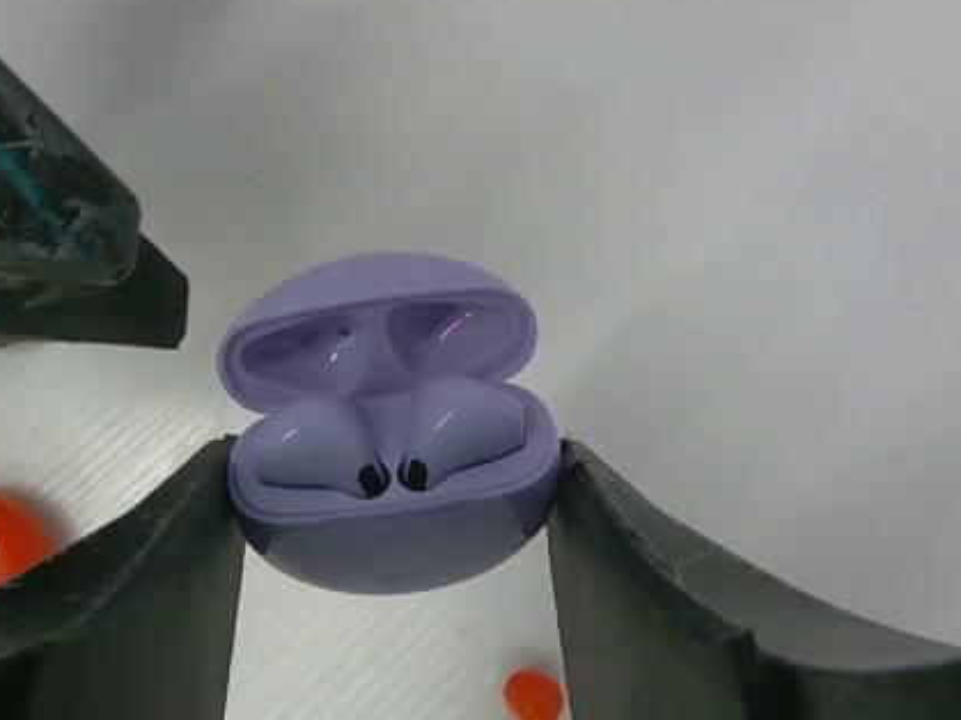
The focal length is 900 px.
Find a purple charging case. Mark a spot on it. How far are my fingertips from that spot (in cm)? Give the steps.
Where the fingertips would meet: pixel (399, 457), depth ≈ 14.9 cm
Purple charging case: pixel (368, 329), depth ≈ 12.6 cm
Forward = object depth - fingertip depth = 12.6 - 14.9 = -2.3 cm
Right of the fingertips ≈ -0.4 cm
Down from the fingertips ≈ -2.1 cm
Straight-line distance = √(forward² + right² + down²) = √((-2.3)² + (-0.4)² + (-2.1)²) = 3.1 cm
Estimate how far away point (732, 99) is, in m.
0.263
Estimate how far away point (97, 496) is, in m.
0.264
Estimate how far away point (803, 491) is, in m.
0.247
